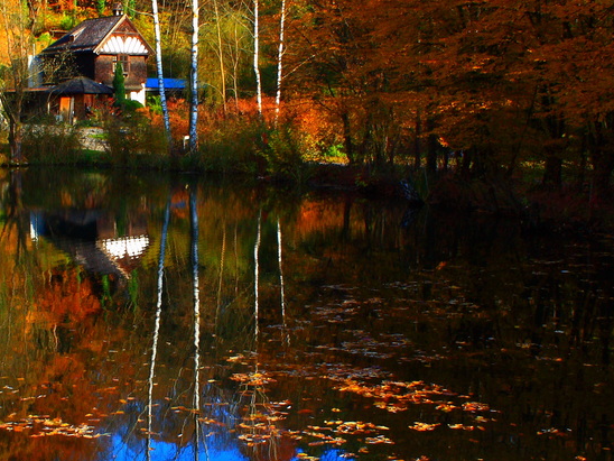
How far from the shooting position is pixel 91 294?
1246cm

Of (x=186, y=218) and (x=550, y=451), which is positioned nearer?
(x=550, y=451)

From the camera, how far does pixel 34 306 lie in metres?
11.4

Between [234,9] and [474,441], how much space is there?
45452mm

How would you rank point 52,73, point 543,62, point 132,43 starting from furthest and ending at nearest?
point 132,43, point 52,73, point 543,62

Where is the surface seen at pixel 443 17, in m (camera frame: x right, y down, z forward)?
(3.43, -5.39, 22.39)

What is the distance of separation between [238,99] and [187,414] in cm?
3749

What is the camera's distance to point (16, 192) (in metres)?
28.1

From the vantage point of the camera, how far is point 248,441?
6835 mm

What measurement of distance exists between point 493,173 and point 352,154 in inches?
282

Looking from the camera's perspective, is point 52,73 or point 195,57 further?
point 52,73

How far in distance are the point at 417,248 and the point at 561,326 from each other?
21.7 feet

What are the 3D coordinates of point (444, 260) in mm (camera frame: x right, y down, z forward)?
(2464, 550, 15823)

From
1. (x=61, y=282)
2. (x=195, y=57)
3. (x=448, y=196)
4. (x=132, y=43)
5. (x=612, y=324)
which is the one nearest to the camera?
(x=612, y=324)

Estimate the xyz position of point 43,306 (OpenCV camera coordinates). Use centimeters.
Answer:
(-355, 102, 1143)

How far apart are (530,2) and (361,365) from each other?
1264 cm

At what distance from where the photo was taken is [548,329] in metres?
10.8

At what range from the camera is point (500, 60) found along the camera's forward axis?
814 inches

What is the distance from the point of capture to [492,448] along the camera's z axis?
6.75m

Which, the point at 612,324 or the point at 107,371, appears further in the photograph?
the point at 612,324

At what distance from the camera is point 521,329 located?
1071 cm

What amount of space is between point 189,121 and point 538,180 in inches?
636

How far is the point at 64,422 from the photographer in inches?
276
